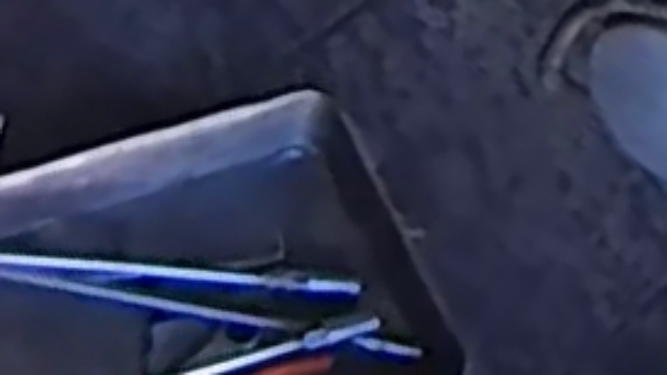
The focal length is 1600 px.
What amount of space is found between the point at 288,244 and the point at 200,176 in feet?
0.237

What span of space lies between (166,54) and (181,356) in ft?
0.734

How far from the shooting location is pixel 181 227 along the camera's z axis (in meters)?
1.028

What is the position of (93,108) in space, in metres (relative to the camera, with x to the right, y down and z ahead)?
(-0.158, -0.052, 1.050)

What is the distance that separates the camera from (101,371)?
38.15 inches

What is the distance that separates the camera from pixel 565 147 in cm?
109.6

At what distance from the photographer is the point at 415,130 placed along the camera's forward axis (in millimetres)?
1080

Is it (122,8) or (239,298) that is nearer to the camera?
(239,298)

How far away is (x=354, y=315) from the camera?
0.985 meters

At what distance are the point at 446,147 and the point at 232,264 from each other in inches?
6.69

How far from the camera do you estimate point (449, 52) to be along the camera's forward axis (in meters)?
1.125

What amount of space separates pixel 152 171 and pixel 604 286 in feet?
0.982

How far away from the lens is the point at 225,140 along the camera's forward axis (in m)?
1.034

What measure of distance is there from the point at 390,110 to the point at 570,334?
194mm

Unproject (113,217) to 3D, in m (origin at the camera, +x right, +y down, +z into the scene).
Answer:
(-0.140, 0.019, 1.013)

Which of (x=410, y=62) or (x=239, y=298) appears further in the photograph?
(x=410, y=62)

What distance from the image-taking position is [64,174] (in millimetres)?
998

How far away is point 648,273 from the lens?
104.6 centimetres

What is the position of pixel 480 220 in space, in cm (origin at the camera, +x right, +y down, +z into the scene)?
(9.6, 2.1, 105.0)

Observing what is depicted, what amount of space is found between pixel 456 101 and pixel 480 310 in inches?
6.19
